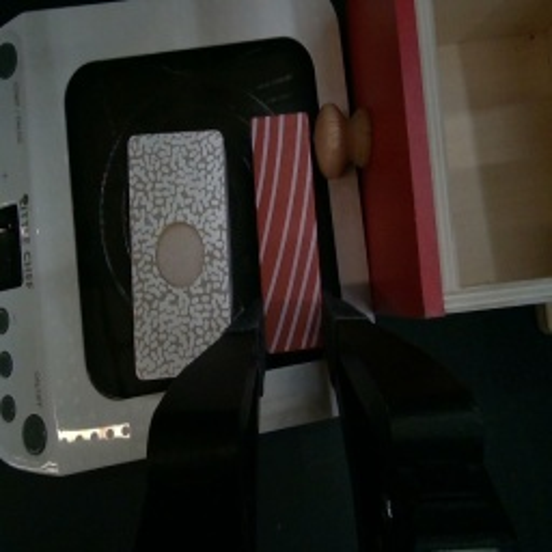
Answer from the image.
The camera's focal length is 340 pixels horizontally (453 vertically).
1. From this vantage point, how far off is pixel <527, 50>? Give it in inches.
Roughly 7.6 inches.
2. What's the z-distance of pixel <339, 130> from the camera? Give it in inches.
Roughly 5.6 inches.
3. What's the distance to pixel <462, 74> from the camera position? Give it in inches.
Roughly 7.4 inches.
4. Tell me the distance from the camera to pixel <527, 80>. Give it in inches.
Roughly 7.5 inches.
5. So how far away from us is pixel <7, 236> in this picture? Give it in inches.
Roughly 6.0 inches.
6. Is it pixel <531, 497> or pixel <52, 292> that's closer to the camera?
Pixel <52, 292>.
